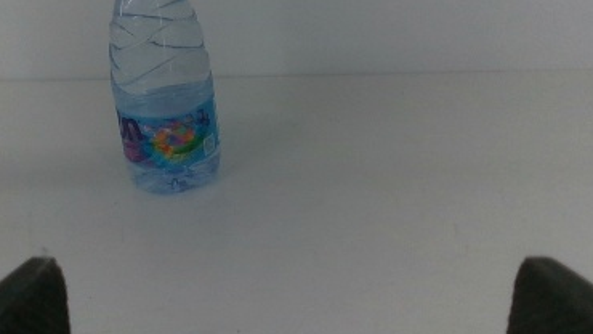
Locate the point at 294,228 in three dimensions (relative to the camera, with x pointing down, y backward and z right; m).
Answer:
(0.038, -0.447, -0.002)

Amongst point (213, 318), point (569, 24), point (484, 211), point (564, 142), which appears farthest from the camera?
point (569, 24)

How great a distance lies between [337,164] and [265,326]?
17.1 cm

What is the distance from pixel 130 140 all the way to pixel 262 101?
0.172 metres

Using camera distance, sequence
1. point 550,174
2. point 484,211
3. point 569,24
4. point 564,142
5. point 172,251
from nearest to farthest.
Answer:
point 172,251 → point 484,211 → point 550,174 → point 564,142 → point 569,24

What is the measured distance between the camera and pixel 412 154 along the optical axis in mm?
523

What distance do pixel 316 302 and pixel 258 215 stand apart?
0.292 feet

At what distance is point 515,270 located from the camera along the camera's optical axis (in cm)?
40.9

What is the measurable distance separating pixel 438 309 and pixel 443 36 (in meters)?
0.315

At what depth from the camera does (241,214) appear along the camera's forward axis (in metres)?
0.461

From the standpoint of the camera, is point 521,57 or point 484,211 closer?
point 484,211

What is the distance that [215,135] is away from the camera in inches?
19.25

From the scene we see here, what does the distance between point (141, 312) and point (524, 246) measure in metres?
0.218

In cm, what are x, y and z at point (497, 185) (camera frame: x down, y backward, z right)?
(1.1, -48.5, 13.0)

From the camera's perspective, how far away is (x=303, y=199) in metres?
0.475

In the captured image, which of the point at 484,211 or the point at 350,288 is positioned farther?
the point at 484,211

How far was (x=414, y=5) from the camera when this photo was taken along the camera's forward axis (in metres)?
0.618

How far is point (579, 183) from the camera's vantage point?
0.485 metres

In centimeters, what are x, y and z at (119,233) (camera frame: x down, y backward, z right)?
(4.1, -44.6, -11.0)

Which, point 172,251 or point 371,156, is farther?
point 371,156

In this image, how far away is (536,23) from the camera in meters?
0.623

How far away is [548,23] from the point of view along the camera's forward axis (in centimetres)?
62.3

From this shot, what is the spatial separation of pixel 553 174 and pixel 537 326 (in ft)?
1.338
